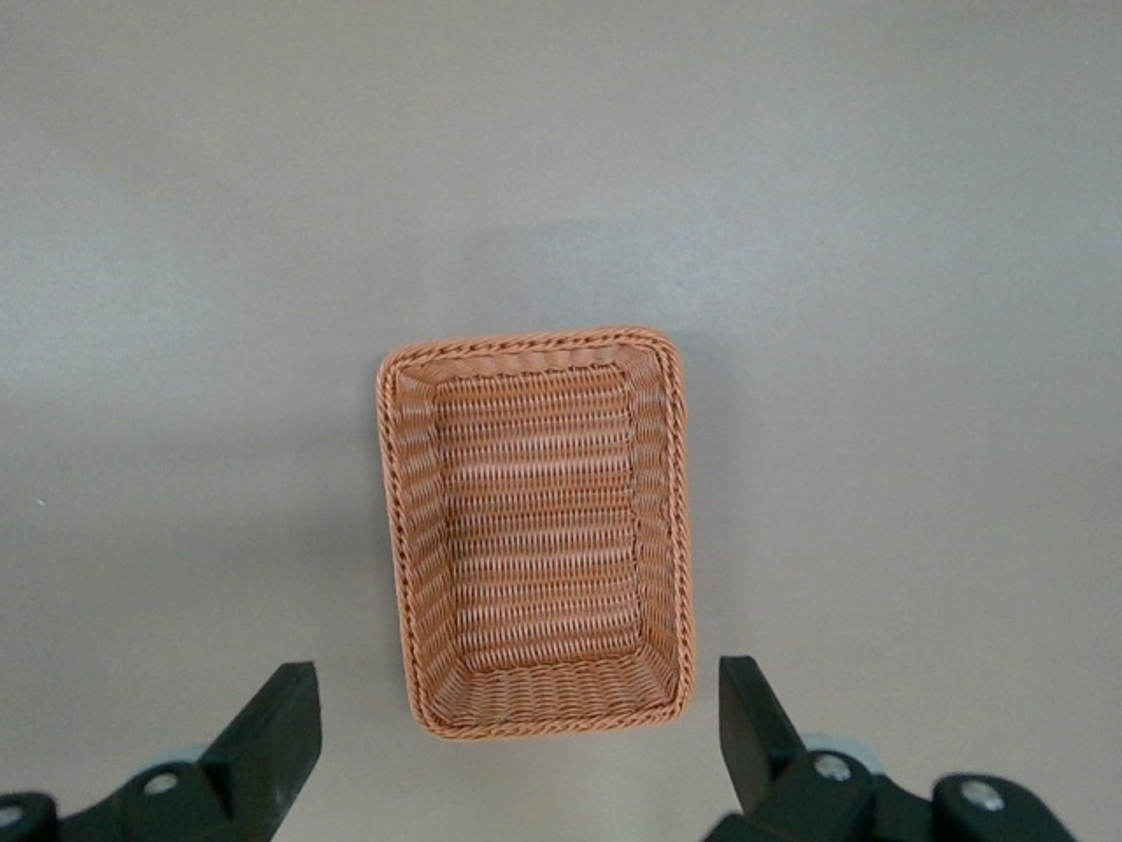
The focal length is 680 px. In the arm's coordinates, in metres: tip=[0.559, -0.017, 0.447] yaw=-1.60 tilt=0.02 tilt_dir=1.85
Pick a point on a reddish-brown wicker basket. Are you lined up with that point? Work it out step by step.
Reddish-brown wicker basket: at (535, 448)
Spot straight below the gripper: (556, 430)
Gap right in the image ≈ -0.019 m
Gap up in the image ≈ -0.015 m
Image right, in the arm's axes = (cos(yaw), sin(yaw)) = (cos(-1.60), sin(-1.60)) = (-0.029, -1.000)
Image up, in the arm's axes = (-sin(yaw), cos(yaw)) = (1.000, -0.029)
Move = gap right * image right + gap up * image up = -0.019 * (-0.029, -1.000) + (-0.015) * (1.000, -0.029) = (-0.014, 0.019) m
Goal = tip + move = (0.559, -0.017) + (-0.014, 0.019) = (0.545, 0.002) m
Length of the move = sqrt((-0.014)^2 + 0.019^2) = 0.024 m
Lined up (within 0.02 m)? 0.024 >= 0.02, so no
